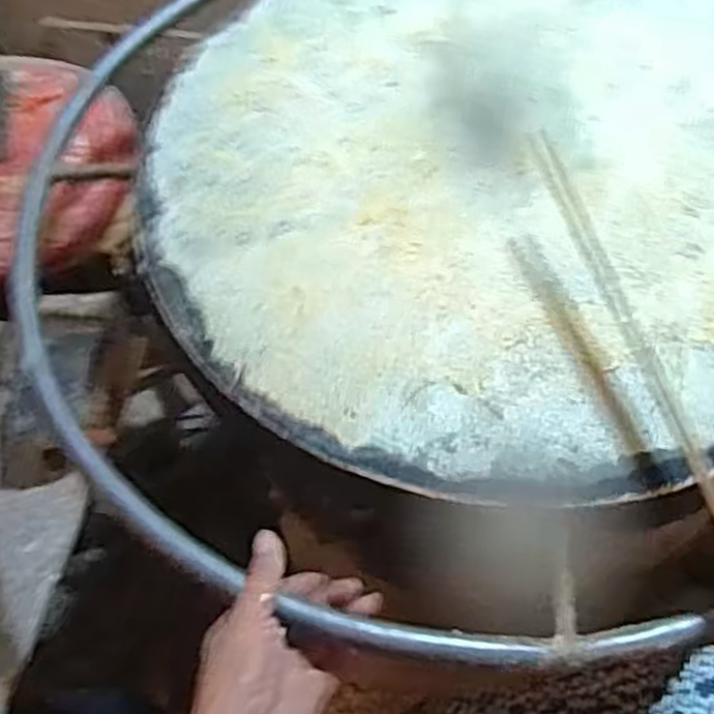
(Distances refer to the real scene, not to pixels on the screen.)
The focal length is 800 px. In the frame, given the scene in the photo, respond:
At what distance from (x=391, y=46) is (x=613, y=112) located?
0.728 feet

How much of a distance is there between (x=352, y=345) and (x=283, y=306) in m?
0.062

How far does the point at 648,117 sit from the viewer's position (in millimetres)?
674

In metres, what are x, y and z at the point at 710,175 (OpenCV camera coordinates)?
(0.307, -0.159, 0.637)

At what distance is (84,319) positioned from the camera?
0.854m

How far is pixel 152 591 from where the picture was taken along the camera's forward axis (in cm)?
139.9

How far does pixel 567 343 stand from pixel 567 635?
19.9 centimetres

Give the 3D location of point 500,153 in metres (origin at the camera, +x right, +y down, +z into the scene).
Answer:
(0.126, -0.177, 0.660)

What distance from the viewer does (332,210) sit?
653mm

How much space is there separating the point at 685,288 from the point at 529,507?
214 mm

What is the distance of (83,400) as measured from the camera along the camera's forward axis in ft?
2.540

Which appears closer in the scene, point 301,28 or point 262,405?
point 262,405

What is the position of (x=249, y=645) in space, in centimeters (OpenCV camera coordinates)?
(-5.2, 15.3, 47.1)

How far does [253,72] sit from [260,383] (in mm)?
323

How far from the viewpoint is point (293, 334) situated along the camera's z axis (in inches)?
23.58

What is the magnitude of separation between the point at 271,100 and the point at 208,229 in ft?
0.492

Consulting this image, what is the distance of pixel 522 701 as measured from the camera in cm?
70.1

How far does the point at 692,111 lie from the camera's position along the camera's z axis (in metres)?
0.675

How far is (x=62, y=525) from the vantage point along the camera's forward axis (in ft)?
2.551
